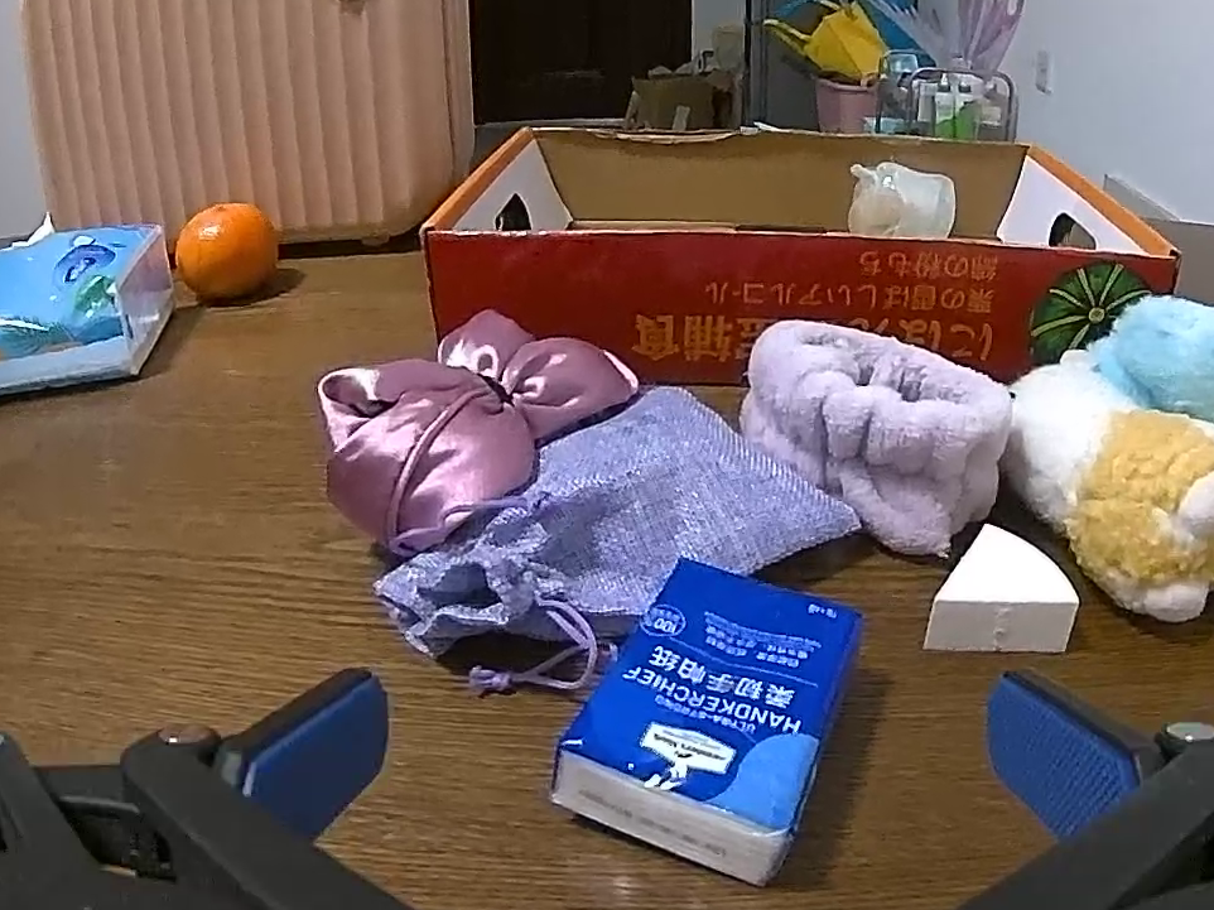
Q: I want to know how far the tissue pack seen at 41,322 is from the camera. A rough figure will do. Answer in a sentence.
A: Seen from the camera, the tissue pack seen at 41,322 lies at a depth of 39 centimeters.
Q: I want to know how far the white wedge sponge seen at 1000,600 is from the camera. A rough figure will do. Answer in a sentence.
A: Seen from the camera, the white wedge sponge seen at 1000,600 lies at a depth of 26 centimeters.
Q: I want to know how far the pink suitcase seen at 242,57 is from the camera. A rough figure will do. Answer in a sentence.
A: Seen from the camera, the pink suitcase seen at 242,57 lies at a depth of 51 centimeters.
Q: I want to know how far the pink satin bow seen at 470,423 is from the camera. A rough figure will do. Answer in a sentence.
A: Seen from the camera, the pink satin bow seen at 470,423 lies at a depth of 29 centimeters.
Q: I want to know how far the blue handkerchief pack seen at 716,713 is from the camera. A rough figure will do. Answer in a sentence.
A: Seen from the camera, the blue handkerchief pack seen at 716,713 lies at a depth of 21 centimeters.
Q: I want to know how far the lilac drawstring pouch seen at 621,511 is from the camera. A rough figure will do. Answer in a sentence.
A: Seen from the camera, the lilac drawstring pouch seen at 621,511 lies at a depth of 28 centimeters.
